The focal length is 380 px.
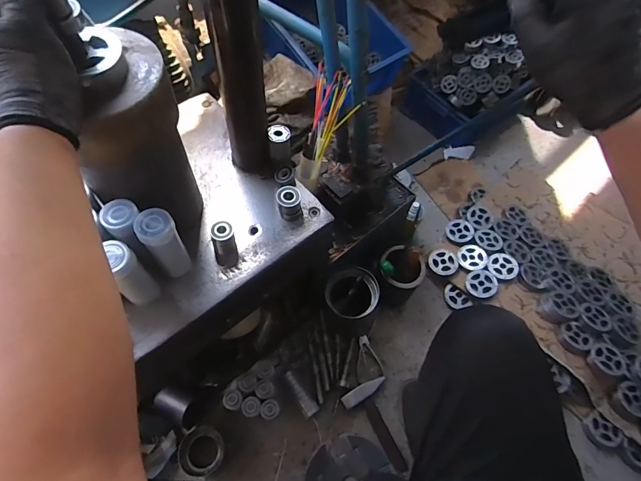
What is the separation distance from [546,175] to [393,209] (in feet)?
2.397

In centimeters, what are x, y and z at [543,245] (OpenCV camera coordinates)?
(62.7, 1.3, 106.1)

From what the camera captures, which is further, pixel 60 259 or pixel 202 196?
pixel 202 196

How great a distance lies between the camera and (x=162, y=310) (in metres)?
0.529

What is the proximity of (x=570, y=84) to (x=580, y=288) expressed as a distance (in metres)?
0.827

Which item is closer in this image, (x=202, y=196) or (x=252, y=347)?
(x=202, y=196)

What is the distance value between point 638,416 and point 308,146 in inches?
37.44

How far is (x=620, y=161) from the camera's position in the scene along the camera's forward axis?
0.354m

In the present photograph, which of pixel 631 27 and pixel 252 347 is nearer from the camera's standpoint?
pixel 631 27

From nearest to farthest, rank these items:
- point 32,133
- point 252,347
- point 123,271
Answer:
1. point 32,133
2. point 123,271
3. point 252,347

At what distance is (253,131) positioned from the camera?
59.2 centimetres

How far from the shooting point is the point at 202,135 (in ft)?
2.274

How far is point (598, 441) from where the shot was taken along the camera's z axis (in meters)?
0.877

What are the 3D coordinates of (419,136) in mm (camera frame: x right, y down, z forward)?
(343, -358, 1307)

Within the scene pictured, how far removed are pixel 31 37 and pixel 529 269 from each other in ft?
3.567

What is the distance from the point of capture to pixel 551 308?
93.5cm

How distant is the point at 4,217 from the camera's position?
253mm

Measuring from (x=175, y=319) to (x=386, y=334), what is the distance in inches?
24.05

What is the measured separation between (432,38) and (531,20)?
120.0cm

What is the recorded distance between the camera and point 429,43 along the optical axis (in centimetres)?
139.8

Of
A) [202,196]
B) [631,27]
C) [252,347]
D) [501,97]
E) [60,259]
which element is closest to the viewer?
[60,259]

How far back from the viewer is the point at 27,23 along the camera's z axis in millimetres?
287

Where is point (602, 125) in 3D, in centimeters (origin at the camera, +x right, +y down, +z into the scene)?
(25.3, -10.3, 33.9)
